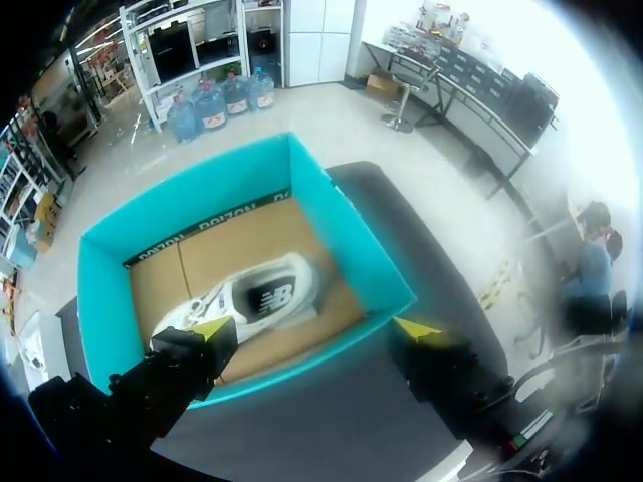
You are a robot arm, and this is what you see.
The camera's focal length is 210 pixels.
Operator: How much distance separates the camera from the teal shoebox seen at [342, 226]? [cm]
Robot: 27.2
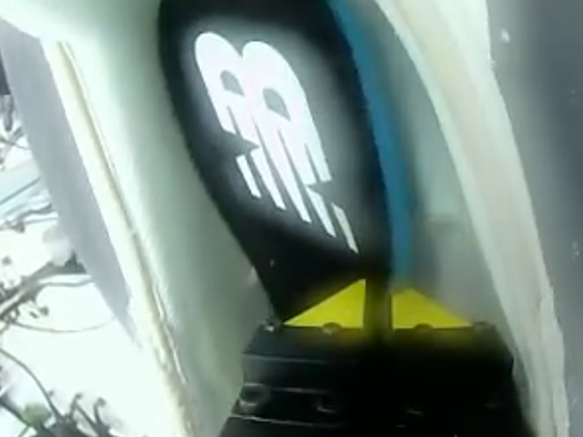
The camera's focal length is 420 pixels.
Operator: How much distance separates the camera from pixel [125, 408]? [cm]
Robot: 243.2
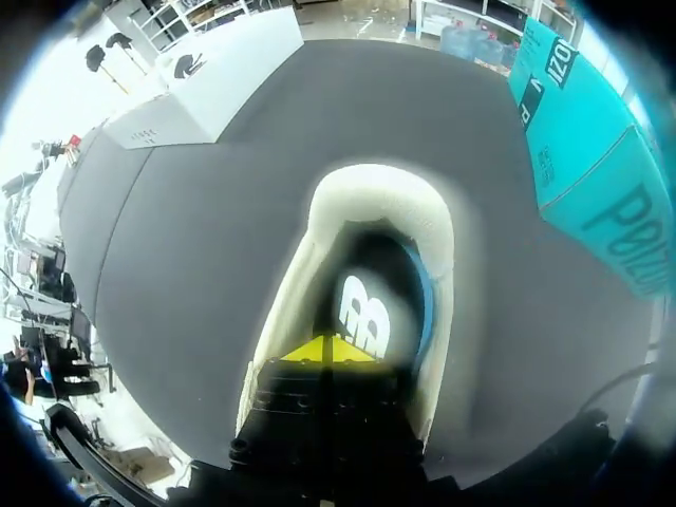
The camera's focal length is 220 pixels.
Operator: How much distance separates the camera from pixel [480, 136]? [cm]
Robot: 17.7
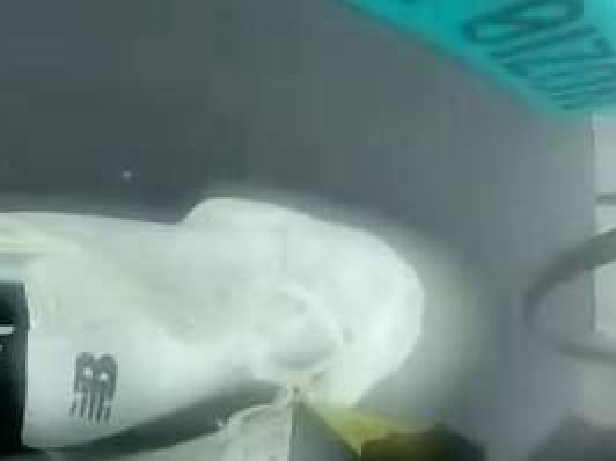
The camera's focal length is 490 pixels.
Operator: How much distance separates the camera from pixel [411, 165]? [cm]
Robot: 32.2
